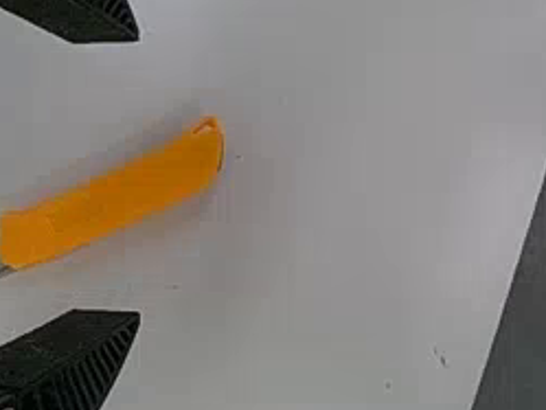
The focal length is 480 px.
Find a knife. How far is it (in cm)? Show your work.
Position in the image: (112, 200)
Endpoints: (71, 189), (96, 240)
Apparent size = √((96 − 71)² + (240 − 189)²) = 57 px
True size ≈ 2.9 cm
Depth = focal length × true size / apparent size = 480 × 2.9 / 57 = 24.4 cm
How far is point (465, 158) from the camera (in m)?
0.38
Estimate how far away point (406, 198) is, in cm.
34.4
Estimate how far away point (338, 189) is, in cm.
32.3
